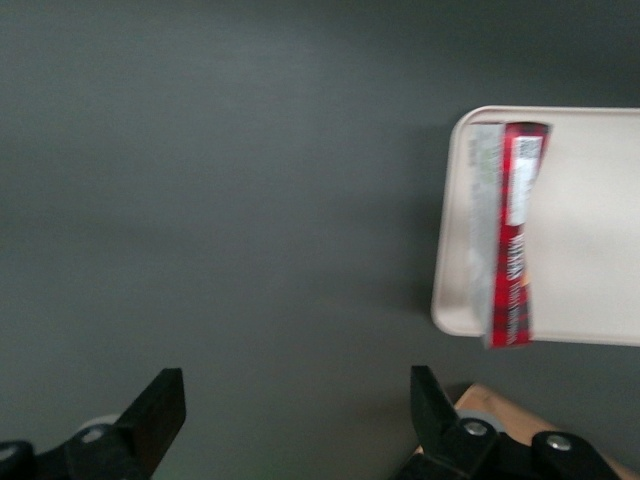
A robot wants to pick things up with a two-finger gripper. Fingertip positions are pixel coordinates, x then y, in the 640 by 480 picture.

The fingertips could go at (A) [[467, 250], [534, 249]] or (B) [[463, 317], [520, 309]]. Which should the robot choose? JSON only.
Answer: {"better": "A", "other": "off_balance"}

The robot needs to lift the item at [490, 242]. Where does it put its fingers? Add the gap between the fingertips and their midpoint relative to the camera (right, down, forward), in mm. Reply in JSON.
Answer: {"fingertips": [[469, 234], [530, 233]], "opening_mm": 57, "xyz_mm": [168, -11, 367]}

